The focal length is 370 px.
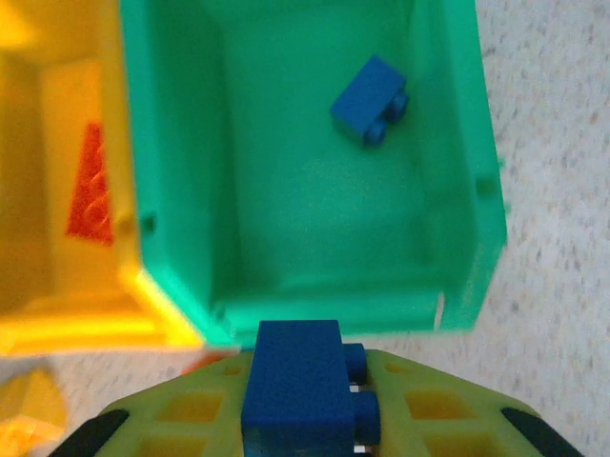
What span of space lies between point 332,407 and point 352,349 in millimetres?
23

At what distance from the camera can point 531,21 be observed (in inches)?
7.18

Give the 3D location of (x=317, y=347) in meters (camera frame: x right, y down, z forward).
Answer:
(0.002, 0.025, 0.081)

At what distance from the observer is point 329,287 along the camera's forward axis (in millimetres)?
163

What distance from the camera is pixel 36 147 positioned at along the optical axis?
21.9 cm

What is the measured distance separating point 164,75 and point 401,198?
0.121 metres

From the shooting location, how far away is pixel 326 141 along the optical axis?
0.644 feet

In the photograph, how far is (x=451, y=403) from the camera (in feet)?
0.226

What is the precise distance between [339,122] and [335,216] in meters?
0.049

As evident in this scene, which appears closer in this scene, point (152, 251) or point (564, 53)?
point (152, 251)

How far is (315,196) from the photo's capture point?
0.646 ft

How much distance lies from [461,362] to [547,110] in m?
0.131

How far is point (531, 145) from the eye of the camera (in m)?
0.182

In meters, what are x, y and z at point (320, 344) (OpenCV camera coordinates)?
(0.003, 0.025, 0.082)

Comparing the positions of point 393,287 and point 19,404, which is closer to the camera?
point 393,287

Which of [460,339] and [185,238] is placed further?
[460,339]

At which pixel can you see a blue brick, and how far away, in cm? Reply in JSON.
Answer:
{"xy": [295, 376], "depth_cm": 7.2}

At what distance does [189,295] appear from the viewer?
0.472 ft
